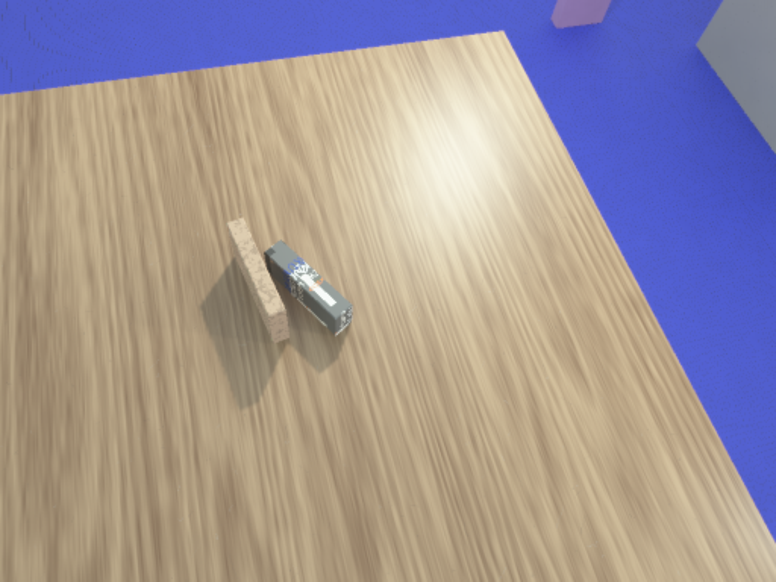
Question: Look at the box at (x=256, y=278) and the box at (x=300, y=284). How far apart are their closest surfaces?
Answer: 0.5 cm

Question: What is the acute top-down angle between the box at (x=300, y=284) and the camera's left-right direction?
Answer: 44°

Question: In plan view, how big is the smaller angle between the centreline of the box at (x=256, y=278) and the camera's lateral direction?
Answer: 64°

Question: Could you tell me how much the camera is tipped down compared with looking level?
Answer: 61°

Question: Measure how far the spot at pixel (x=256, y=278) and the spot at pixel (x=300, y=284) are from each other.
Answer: 3.4 cm

